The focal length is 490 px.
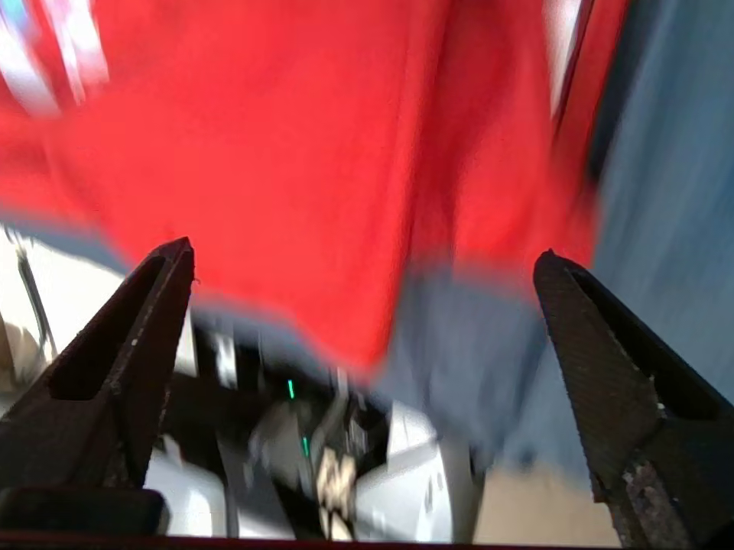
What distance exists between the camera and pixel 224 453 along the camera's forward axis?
0.418m

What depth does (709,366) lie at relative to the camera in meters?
0.162

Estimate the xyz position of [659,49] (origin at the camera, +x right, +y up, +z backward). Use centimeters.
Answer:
(7.0, 5.4, -12.5)

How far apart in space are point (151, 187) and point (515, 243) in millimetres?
150

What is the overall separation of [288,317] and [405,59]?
0.116 metres

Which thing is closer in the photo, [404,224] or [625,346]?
[625,346]

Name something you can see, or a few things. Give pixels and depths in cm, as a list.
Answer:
- red cloth (291, 153): 17.4 cm

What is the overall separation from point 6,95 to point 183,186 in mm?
110

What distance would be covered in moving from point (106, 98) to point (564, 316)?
0.196 m

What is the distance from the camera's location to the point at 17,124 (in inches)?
8.86

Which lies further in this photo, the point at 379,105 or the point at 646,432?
the point at 379,105

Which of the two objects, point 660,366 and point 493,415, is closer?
point 660,366

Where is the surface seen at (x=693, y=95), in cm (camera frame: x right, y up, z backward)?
(8.2, 4.5, -13.1)

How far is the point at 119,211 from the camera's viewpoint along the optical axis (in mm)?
218

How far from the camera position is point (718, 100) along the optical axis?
0.427 ft

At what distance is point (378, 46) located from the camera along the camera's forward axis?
14.9cm

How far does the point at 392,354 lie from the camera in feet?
0.692

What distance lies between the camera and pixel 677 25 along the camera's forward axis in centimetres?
12.5
